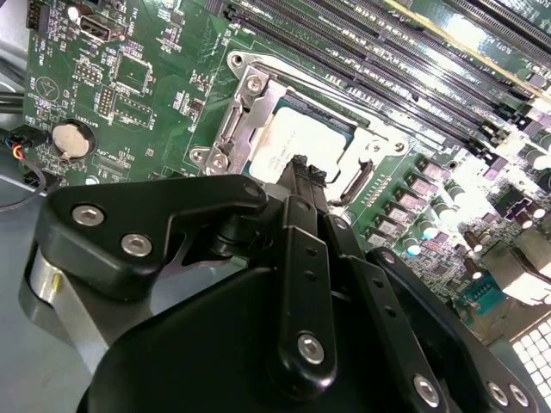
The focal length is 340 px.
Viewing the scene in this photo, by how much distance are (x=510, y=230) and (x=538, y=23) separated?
0.112 meters

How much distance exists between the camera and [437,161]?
0.183 m

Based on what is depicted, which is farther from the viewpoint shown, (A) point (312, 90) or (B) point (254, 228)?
(A) point (312, 90)

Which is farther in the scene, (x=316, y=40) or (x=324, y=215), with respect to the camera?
(x=316, y=40)

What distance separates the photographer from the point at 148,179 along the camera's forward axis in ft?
0.662

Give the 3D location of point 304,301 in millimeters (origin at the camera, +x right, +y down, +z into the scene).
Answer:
(6, 21, 73)

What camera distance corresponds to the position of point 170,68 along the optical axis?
0.551 feet

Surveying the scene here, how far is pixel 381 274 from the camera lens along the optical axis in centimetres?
9.7

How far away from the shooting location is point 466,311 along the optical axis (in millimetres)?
231

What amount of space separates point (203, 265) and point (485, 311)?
0.671ft

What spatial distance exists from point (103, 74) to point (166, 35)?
4.0 centimetres

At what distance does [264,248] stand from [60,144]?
0.148 m

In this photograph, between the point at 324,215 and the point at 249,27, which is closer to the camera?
the point at 324,215

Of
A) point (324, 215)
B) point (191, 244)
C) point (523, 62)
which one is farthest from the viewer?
point (523, 62)

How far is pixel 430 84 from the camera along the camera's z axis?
16.2 centimetres

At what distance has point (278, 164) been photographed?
0.597ft

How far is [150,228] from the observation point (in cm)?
7.7

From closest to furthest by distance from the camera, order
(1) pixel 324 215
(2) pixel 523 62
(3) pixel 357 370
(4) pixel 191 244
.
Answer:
1. (3) pixel 357 370
2. (4) pixel 191 244
3. (1) pixel 324 215
4. (2) pixel 523 62

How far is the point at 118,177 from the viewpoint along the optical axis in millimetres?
203

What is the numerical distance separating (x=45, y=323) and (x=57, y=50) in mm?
147

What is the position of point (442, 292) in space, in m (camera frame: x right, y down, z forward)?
(0.115, 0.060, 0.231)

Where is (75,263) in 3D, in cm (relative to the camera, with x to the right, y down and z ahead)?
(-4.0, 1.2, 6.8)
